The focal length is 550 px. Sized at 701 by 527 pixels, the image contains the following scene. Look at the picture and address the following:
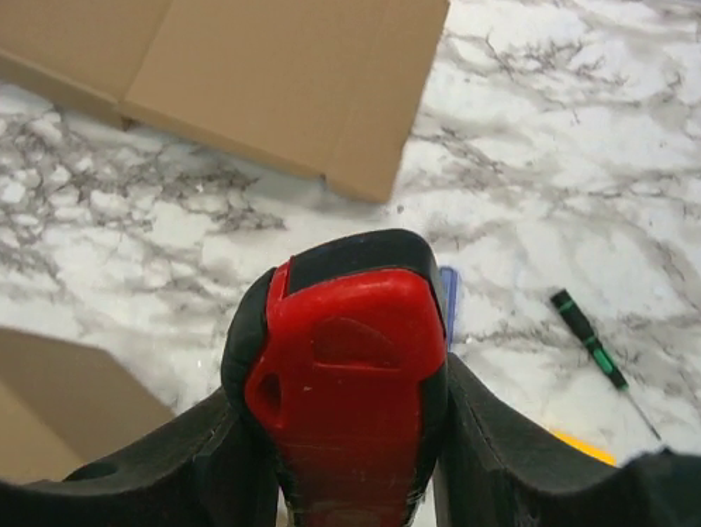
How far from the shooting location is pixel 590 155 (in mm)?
517

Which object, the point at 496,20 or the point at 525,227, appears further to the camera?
the point at 496,20

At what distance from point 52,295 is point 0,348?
185 mm

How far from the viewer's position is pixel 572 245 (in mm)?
491

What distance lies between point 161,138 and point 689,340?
51.6cm

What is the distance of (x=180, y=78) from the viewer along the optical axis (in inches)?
19.59

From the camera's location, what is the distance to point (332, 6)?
1.791ft

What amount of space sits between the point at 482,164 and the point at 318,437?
455 mm

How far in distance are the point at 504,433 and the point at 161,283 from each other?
454mm

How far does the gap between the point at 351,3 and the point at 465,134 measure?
0.17 metres

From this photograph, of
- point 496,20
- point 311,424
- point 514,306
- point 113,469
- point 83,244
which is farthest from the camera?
point 496,20

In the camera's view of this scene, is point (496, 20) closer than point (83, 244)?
No

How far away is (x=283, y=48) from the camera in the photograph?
52.5 centimetres

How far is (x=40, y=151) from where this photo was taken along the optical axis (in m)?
0.54

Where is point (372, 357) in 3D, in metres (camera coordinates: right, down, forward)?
(0.003, 0.015, 0.087)

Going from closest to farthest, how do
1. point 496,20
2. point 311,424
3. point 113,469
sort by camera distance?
point 113,469, point 311,424, point 496,20

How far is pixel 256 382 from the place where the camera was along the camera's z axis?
0.298 feet

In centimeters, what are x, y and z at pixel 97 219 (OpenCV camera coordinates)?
(-22.9, -4.0, 51.6)

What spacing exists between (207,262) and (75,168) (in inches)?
6.29

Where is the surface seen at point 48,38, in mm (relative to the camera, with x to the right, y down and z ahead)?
(-277, -206, 531)

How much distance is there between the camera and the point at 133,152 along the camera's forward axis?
53.4cm

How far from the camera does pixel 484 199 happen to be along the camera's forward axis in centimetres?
50.7

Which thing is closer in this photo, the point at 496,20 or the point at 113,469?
the point at 113,469
